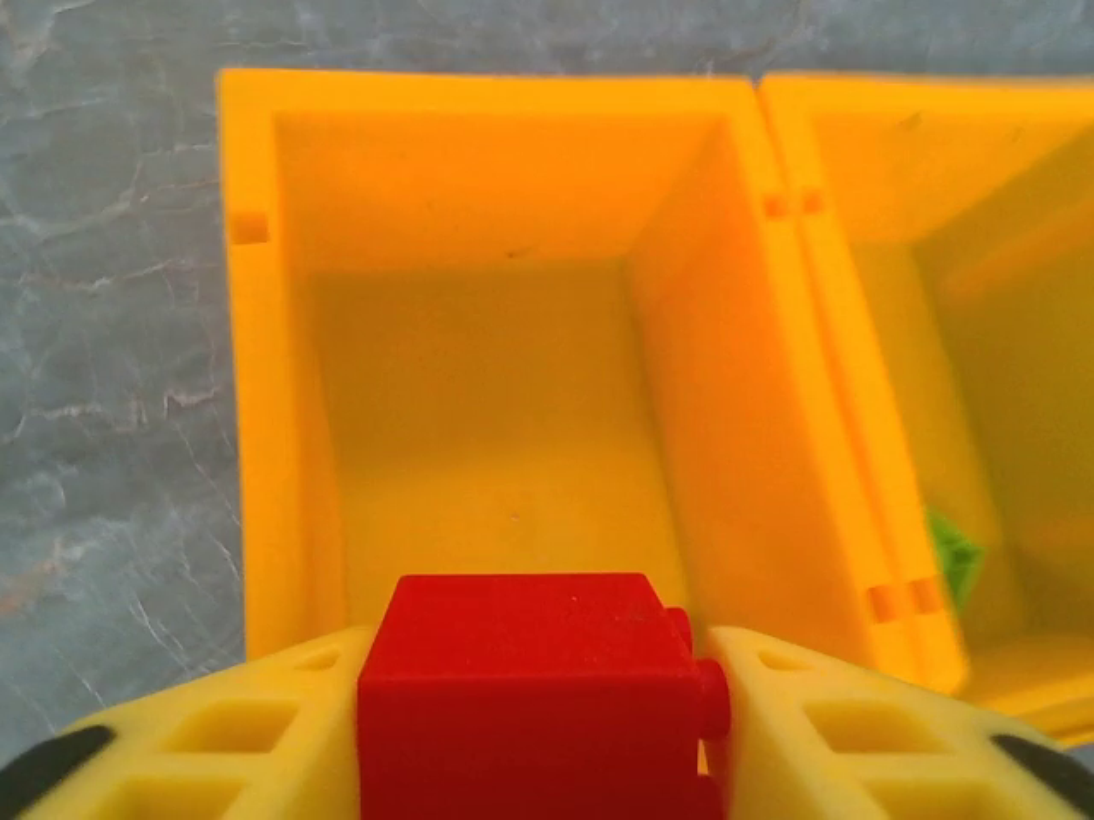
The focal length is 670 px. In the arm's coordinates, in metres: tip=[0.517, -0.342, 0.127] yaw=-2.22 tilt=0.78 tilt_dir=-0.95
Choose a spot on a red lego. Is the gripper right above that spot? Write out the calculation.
Red lego: at (522, 696)
Going straight down, the gripper lands at: (547, 660)
Offset right in the image ≈ -0.009 m
Offset up in the image ≈ -0.002 m
Image right, in the arm's axes = (cos(yaw), sin(yaw)) = (cos(-2.22), sin(-2.22)) = (-0.605, -0.797)
Image up, in the arm's axes = (-sin(yaw), cos(yaw)) = (0.797, -0.605)
Move = offset right * image right + offset up * image up = -0.009 * (-0.605, -0.797) + (-0.002) * (0.797, -0.605) = (0.004, 0.008) m
New position = tip + move = (0.517, -0.342) + (0.004, 0.008) = (0.521, -0.334) m
Distance to move = sqrt(0.004^2 + 0.008^2) = 0.009 m
Lined up (within 0.02 m)? 0.009 < 0.02, so yes
